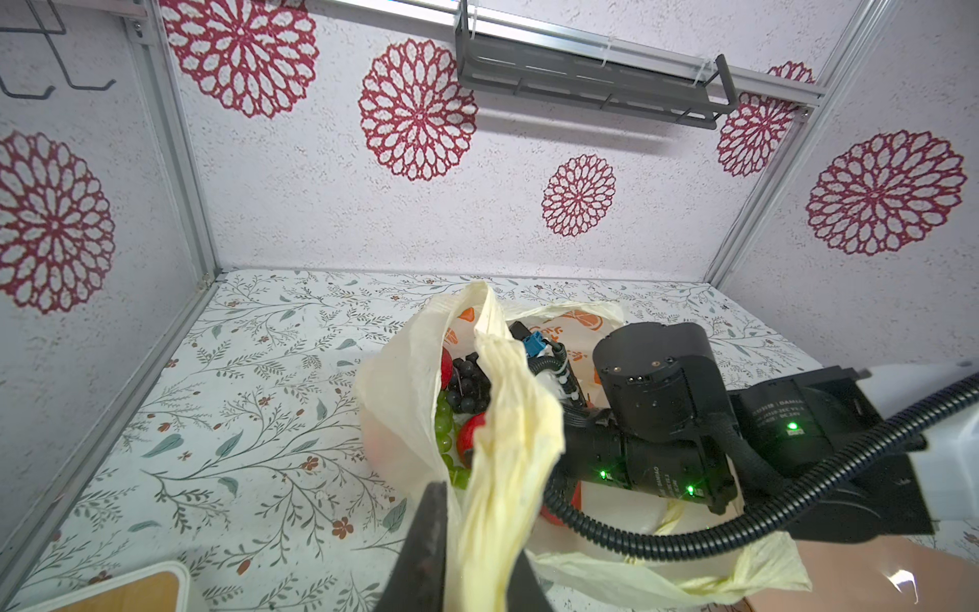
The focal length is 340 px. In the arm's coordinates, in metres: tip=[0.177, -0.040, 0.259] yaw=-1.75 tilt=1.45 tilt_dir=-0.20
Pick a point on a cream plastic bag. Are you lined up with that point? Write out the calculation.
Cream plastic bag: at (497, 504)
Where the gripper would land, going straight down: (466, 495)
Offset right in the image ≈ 0.004 m
Offset up in the image ≈ -0.011 m
Image right, in the arm's axes = (cos(yaw), sin(yaw)) = (cos(-1.75), sin(-1.75)) = (-0.178, -0.984)
Image up, in the arm's axes = (-sin(yaw), cos(yaw)) = (0.984, -0.178)
Move = offset right × image right + offset up × image up = 0.004 × (-0.178, -0.984) + (-0.011) × (0.984, -0.178) = (-0.012, -0.002) m
New position = tip + move = (0.177, -0.040) + (-0.012, -0.002) = (0.165, -0.042) m
Distance to move = √((-0.012)² + (-0.002)²) = 0.012 m
Lined up (within 0.02 m)? 0.012 < 0.02, so yes
